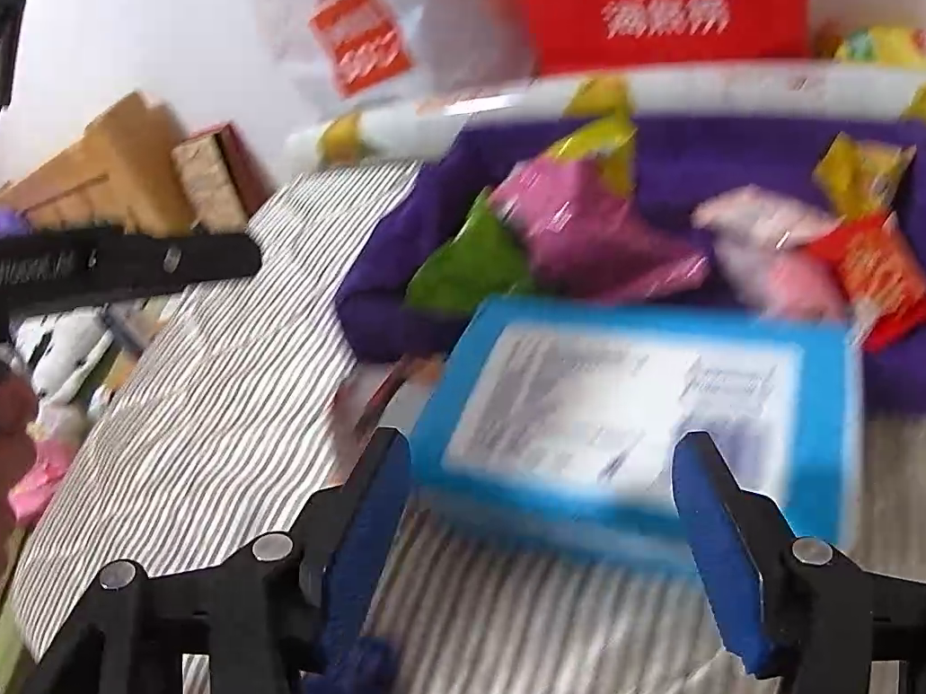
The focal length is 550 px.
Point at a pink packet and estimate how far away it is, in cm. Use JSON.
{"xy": [591, 250], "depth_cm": 26.6}
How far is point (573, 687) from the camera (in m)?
0.17
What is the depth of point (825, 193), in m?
0.31
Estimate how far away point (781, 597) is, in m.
0.06
